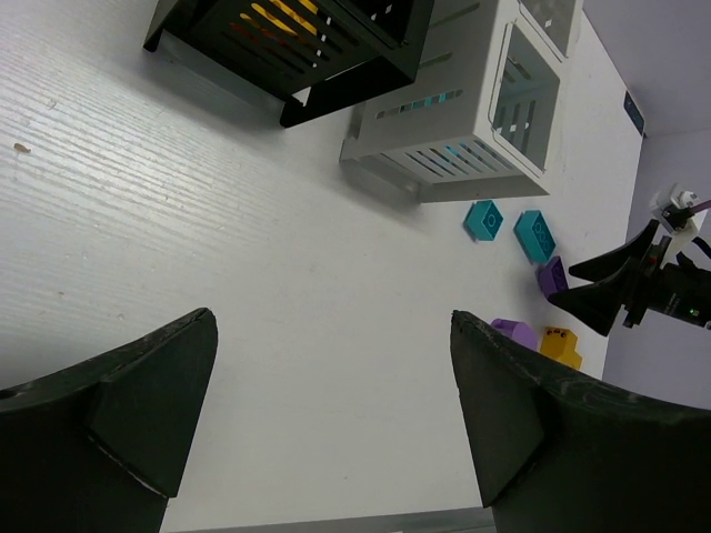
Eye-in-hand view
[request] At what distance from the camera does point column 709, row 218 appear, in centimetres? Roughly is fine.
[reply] 76 centimetres
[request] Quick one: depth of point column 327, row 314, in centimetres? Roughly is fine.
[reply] 36 centimetres
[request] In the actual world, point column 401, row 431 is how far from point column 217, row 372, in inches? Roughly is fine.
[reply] 8 inches
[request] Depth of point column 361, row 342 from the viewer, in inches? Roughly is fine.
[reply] 15 inches
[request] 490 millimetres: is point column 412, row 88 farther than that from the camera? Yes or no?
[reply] no
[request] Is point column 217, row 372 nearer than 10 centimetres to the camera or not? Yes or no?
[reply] no
